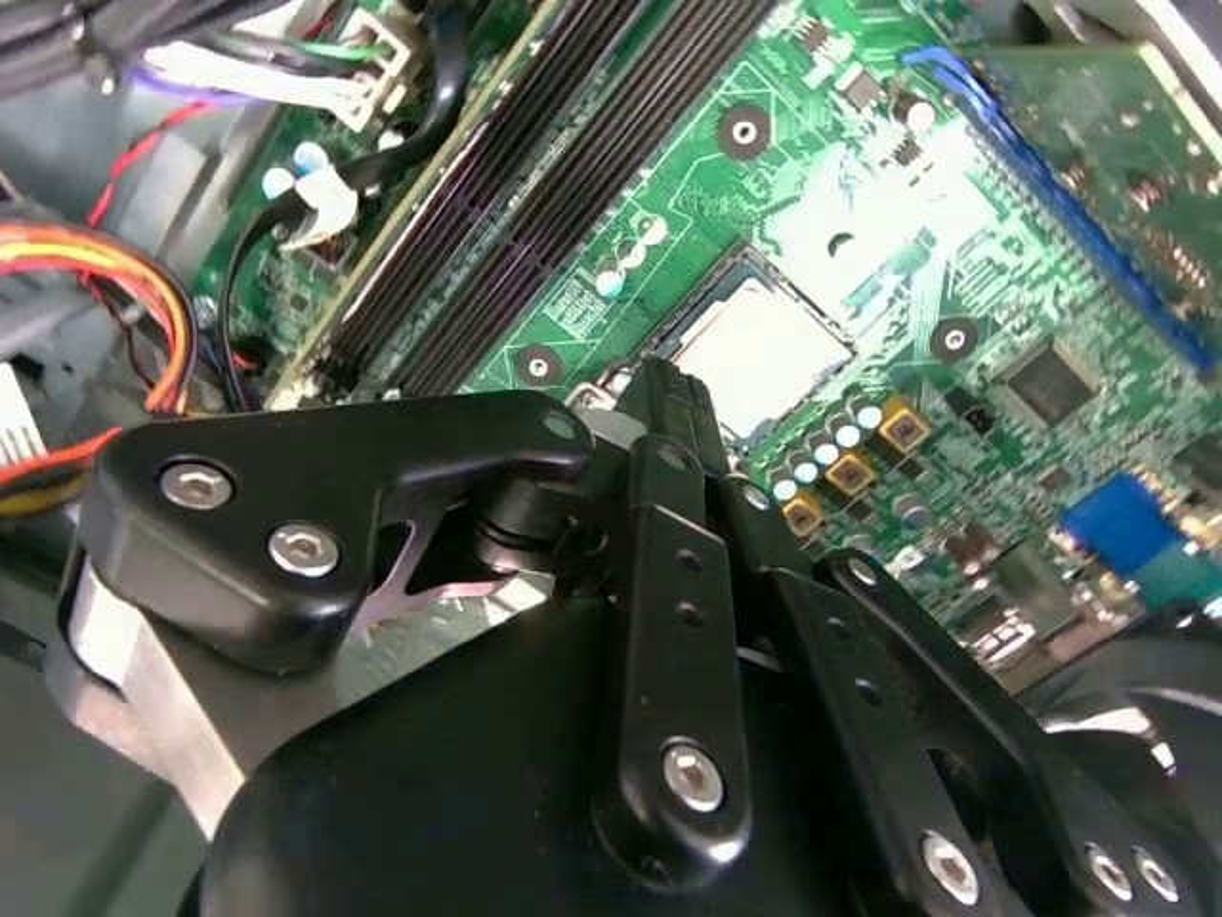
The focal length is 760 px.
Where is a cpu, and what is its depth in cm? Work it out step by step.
Pixel: (762, 356)
Opposite edges: (712, 306), (797, 402)
Size in pixels = √((797 − 712)² + (402 − 306)²) = 128 px
Real size ≈ 3.4 cm
Distance from the camera = focal length × real size ÷ size in pixels = 760 × 3.4 ÷ 128 = 20.2 cm
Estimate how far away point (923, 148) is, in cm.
16.9
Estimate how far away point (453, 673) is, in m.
0.07
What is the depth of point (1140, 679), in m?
0.17
